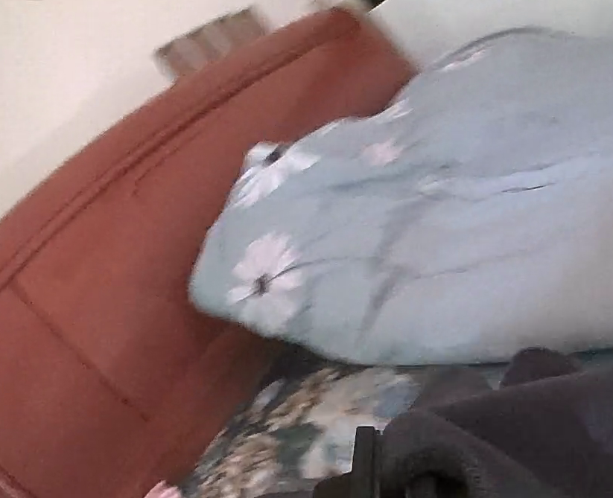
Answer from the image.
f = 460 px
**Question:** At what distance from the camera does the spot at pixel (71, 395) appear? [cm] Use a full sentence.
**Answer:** Relative to the camera, the spot at pixel (71, 395) sits at a depth of 76.2 cm.

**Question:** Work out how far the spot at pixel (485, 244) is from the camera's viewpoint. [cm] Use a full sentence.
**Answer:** The distance between the lens and the spot at pixel (485, 244) is 61.1 cm.

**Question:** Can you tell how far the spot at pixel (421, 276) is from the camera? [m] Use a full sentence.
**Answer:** The distance from the camera to the spot at pixel (421, 276) is 0.653 m.

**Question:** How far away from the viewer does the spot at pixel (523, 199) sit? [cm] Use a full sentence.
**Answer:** The spot at pixel (523, 199) lies at roughly 63.7 cm from the camera.

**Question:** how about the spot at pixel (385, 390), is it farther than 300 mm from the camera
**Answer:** yes

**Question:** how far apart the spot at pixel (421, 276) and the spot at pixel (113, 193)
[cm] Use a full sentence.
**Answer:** As the crow flies, the spot at pixel (421, 276) to the spot at pixel (113, 193) is 64.4 cm.

